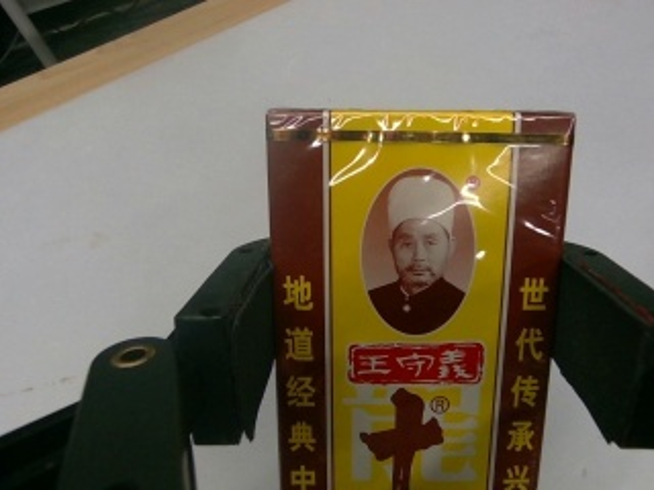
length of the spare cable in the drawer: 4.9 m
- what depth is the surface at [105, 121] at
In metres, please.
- approximately 0.277 m
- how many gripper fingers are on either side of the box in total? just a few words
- two fingers
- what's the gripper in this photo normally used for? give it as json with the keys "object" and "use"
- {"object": "gripper", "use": "grasping and holding things"}
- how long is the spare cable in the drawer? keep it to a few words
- 4.9 m
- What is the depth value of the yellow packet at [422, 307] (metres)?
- approximately 0.085 m
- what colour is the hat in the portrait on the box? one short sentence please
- the hat is white.
